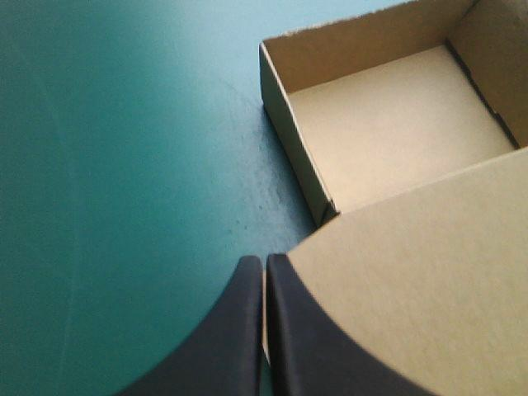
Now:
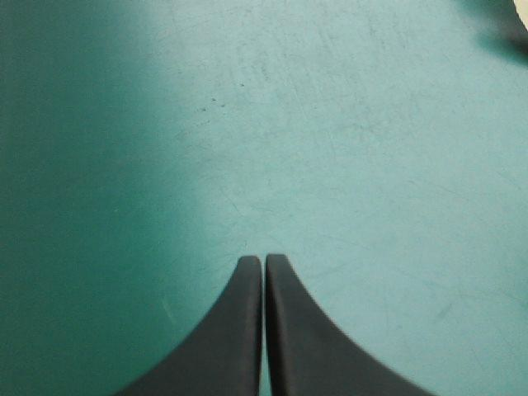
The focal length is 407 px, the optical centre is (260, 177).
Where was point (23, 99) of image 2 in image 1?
[90, 231]
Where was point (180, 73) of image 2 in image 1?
[209, 203]
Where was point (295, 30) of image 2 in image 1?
hidden
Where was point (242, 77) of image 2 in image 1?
[259, 206]
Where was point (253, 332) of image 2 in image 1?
on the gripper
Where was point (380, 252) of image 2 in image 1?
hidden
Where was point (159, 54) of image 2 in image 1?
[193, 185]
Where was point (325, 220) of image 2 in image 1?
hidden
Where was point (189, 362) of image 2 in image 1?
on the gripper
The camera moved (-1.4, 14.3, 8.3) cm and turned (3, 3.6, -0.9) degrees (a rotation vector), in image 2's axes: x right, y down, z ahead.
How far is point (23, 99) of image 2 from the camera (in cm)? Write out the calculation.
In image 1: (90, 231)
Lens distortion: small
With the camera's turn undone = (90, 231) rotated by (-3, -3.6, 0.9) degrees = (56, 252)
Disparity in y = 252 - 99 = 153 px
Pixels from centre = 252 - 177 = 75 px
Depth = (focal length * move down - pixels from centre * move ahead) / disparity = (407 * 14.3 - 75 * 8.3) / 153 = (5820.1 - 622.5) / 153 = 5197.6 / 153 = 34.0 cm
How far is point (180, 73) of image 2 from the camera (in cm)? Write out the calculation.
In image 1: (209, 203)
Lens distortion: small
With the camera's turn undone = (209, 203) rotated by (-3, -3.6, 0.9) degrees = (182, 224)
Disparity in y = 224 - 73 = 151 px
Pixels from centre = 224 - 177 = 47 px
Depth = (focal length * move down - pixels from centre * move ahead) / disparity = (407 * 14.3 - 47 * 8.3) / 151 = (5820.1 - 390.1) / 151 = 5430 / 151 = 36.0 cm
